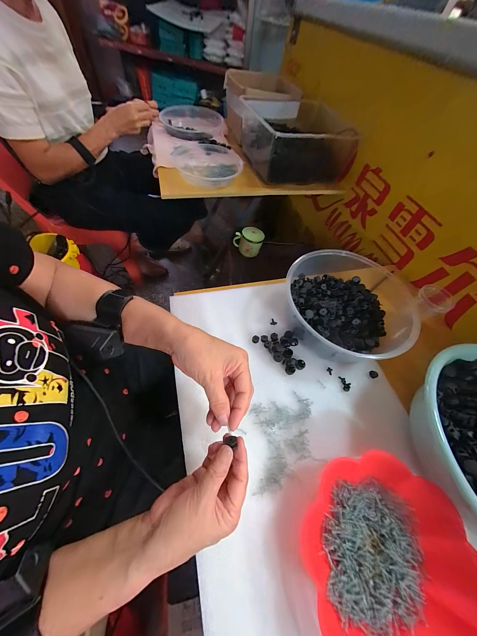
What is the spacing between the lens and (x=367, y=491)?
1.000ft

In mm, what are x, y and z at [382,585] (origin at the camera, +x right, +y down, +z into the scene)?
(172, 318, 258)

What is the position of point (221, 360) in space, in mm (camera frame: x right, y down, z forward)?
(-20, 50, 259)

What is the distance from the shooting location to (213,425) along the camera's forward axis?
0.849 ft

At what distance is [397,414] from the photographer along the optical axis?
15.28 inches

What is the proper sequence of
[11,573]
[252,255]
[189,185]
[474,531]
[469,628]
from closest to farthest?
[11,573] → [469,628] → [474,531] → [189,185] → [252,255]

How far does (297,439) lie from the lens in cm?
34.7

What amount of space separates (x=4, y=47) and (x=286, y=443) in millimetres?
1056

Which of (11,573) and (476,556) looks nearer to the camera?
(11,573)

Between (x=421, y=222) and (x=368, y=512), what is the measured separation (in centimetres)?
65.0

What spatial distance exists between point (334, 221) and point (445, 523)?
3.022 ft

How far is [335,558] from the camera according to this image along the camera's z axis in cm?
26.5

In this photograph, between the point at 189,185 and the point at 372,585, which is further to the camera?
the point at 189,185

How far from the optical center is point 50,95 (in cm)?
60.4

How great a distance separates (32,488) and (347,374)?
0.45 metres

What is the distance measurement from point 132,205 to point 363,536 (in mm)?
1284

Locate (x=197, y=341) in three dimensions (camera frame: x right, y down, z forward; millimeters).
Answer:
(-48, 28, 257)

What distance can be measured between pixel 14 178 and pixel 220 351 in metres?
1.12

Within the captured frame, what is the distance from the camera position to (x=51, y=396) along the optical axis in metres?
0.22

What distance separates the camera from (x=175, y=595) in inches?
17.26

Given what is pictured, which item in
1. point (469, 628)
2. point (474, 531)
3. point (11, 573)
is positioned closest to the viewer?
point (11, 573)

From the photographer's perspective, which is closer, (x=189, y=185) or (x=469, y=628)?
(x=469, y=628)

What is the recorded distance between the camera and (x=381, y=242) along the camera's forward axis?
0.70 meters
